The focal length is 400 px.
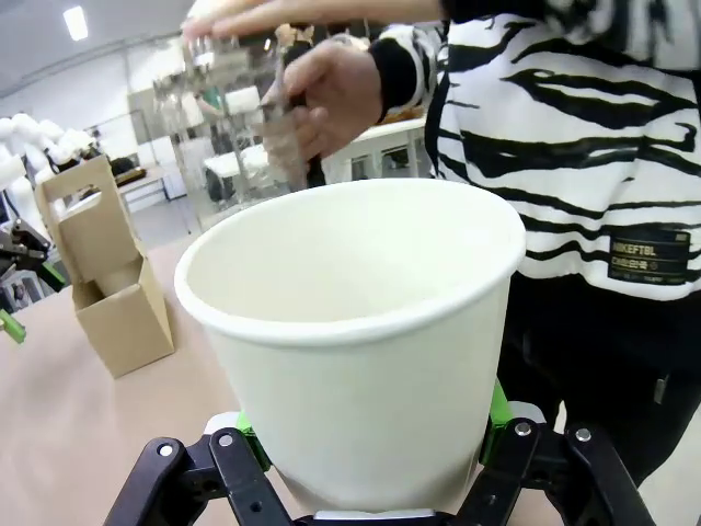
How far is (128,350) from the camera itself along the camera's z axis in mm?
381

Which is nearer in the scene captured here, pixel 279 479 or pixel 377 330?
pixel 377 330

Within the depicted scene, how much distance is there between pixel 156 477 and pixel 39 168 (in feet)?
9.592

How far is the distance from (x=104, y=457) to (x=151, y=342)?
0.472ft

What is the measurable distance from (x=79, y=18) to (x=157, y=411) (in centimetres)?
446.0

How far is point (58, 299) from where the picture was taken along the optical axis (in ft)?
2.048

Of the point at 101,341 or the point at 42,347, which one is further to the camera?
the point at 42,347

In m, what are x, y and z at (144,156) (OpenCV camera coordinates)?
(-3.204, -1.797, 5.463)

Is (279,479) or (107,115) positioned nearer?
(279,479)

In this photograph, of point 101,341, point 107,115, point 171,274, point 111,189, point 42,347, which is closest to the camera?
point 101,341

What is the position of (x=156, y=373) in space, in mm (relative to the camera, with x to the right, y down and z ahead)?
(-207, 108, 382)

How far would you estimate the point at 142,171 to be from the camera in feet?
6.121

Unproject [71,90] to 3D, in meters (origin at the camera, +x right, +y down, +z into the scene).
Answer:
(-4.172, -2.717, 4.490)

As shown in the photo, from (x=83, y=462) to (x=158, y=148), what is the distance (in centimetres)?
632.0

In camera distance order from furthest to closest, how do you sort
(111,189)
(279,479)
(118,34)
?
1. (118,34)
2. (111,189)
3. (279,479)

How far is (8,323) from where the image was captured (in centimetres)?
29.6

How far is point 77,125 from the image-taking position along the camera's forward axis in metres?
4.714

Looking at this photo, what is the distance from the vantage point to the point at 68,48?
3.718m

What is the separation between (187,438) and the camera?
0.960ft

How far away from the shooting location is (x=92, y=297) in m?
0.436

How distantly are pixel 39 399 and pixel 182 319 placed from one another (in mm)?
220

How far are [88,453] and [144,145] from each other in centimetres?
629.4

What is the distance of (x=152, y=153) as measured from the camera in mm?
5534
